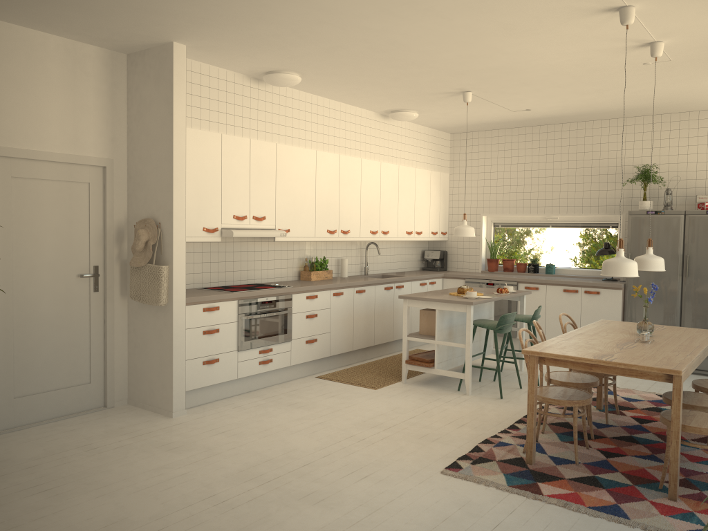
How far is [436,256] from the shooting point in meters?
8.73

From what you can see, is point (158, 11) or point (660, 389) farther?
point (660, 389)

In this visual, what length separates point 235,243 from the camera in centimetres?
605

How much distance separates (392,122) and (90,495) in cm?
552

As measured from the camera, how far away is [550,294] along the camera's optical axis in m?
7.43

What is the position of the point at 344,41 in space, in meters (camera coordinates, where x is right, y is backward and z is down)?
(-0.07, -4.60, -1.64)

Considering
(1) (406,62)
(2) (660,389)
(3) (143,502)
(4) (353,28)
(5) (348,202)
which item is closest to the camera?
(3) (143,502)

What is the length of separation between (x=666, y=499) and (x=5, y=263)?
4527mm

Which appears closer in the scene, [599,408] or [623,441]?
[623,441]

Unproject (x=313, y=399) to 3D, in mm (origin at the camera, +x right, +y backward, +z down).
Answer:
(-356, -5392, 1216)

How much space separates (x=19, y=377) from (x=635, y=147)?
269 inches

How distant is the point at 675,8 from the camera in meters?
3.83

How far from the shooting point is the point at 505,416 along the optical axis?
4.97 m

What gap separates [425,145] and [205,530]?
6214 mm

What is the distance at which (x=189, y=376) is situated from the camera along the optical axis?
4969 millimetres

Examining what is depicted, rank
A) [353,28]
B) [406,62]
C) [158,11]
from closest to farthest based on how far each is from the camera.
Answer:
[158,11], [353,28], [406,62]

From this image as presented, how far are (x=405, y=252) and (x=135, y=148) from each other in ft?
14.6

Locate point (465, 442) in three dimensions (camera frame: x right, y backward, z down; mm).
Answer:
(792, -4348, 1285)

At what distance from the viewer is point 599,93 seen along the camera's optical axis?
616 centimetres

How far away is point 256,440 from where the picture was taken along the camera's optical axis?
431 centimetres

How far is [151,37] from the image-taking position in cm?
457

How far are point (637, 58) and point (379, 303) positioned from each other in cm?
364

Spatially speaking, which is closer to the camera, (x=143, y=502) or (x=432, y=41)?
(x=143, y=502)
